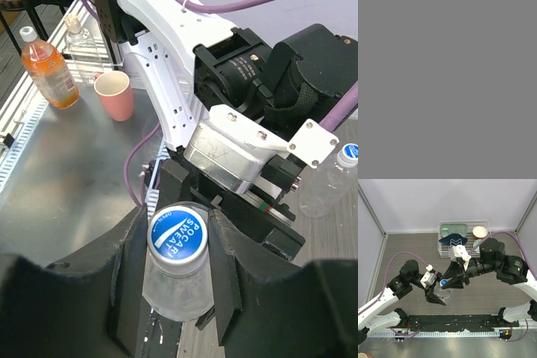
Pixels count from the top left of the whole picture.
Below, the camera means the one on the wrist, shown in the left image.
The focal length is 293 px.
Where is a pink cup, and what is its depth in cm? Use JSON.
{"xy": [116, 92], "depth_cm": 71.7}
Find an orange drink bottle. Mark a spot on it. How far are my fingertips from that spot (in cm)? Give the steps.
Where the fingertips would meet: pixel (178, 213), depth ~ 14.9 cm
Orange drink bottle: pixel (49, 71), depth ~ 67.2 cm
Forward = object depth - fingertip depth = 67.2 - 14.9 = 52.3 cm
Right of the fingertips ~ -30.8 cm
Down from the fingertips ~ -26.7 cm
Total distance = sqrt(forward**2 + right**2 + down**2) = sqrt(52.3**2 + (-30.8)**2 + (-26.7)**2) = 66.3 cm
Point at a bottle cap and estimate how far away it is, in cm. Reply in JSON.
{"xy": [177, 235], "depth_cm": 12.7}
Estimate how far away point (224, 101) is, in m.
0.263
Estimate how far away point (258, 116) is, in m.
0.259
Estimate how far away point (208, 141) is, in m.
0.154
